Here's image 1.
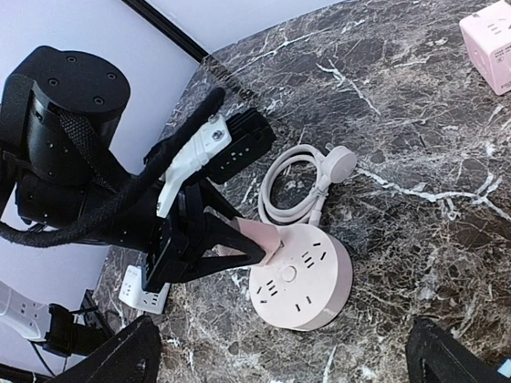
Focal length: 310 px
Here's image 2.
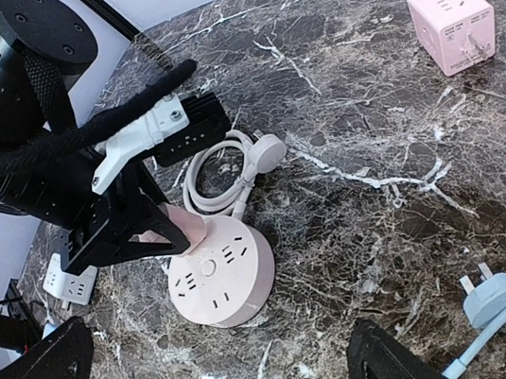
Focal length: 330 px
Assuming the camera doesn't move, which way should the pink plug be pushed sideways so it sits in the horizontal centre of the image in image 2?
left
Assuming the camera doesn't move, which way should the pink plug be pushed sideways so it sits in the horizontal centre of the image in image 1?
left
